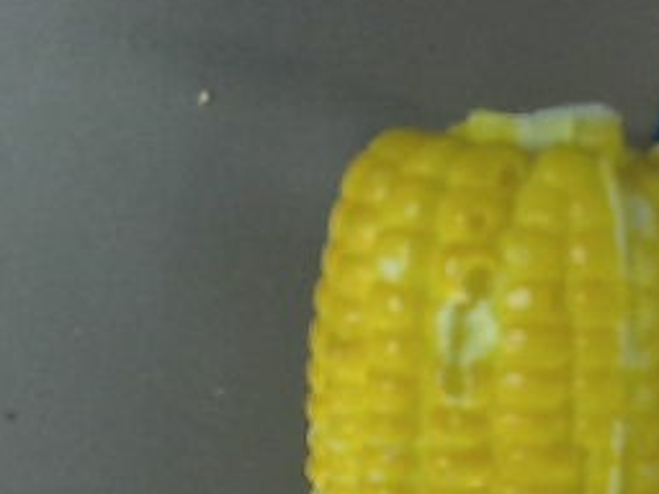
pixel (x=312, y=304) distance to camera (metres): 0.175
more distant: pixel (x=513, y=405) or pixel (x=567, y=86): pixel (x=567, y=86)
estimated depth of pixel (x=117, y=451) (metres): 0.182
